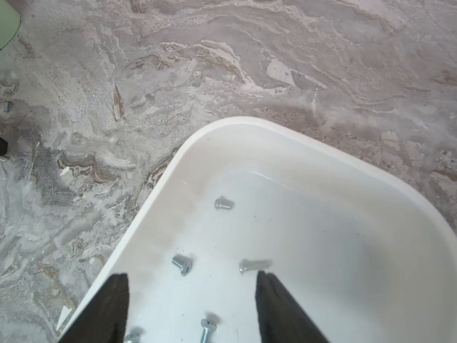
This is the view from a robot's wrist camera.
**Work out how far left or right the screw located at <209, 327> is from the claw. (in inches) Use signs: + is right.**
+0.4

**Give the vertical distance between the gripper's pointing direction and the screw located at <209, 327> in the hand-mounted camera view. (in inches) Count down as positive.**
+4.5

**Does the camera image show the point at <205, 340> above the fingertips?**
no

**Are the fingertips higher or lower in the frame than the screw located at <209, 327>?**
higher

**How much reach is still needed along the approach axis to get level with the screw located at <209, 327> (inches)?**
2.0

